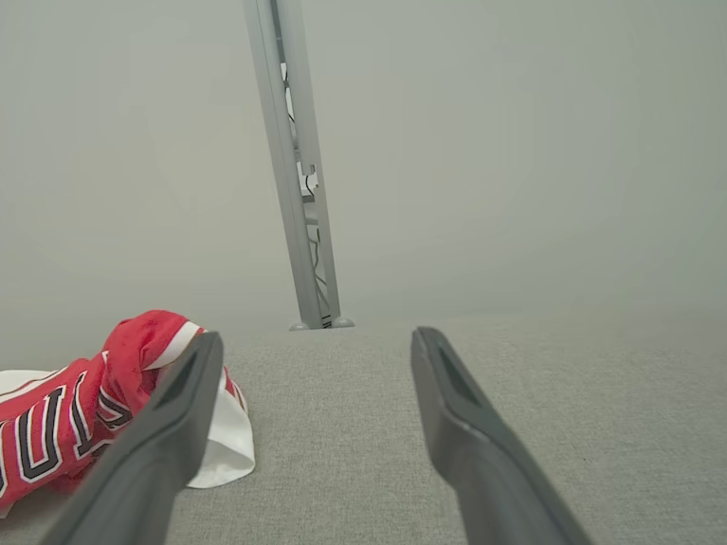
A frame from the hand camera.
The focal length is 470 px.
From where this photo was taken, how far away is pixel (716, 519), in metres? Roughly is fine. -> approximately 0.24 m
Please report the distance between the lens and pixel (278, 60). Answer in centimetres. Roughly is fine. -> approximately 66 cm
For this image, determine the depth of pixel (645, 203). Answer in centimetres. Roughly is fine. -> approximately 71 cm
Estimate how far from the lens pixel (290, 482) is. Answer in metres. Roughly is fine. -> approximately 0.27 m
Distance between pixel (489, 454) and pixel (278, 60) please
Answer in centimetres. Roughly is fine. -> approximately 69 cm
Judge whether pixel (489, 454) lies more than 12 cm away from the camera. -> no
